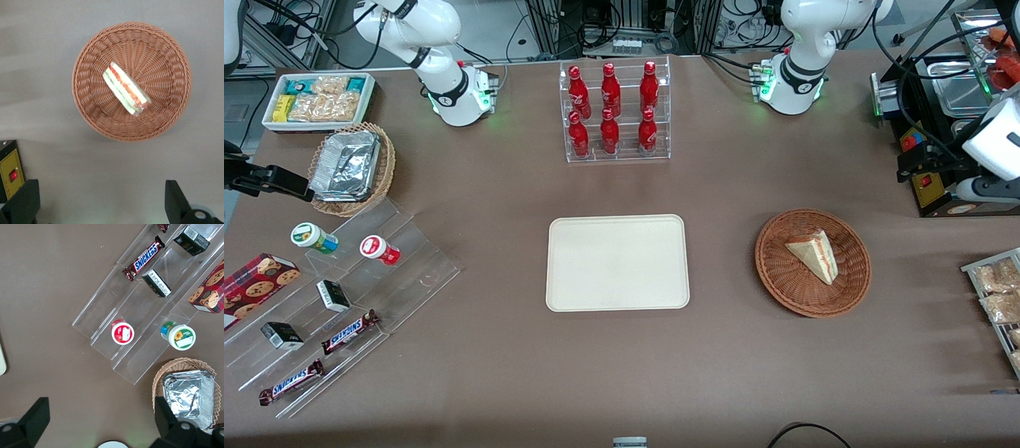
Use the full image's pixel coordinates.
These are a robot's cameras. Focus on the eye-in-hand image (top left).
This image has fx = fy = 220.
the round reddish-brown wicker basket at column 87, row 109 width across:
290 millimetres
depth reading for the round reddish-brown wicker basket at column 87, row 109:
560 millimetres
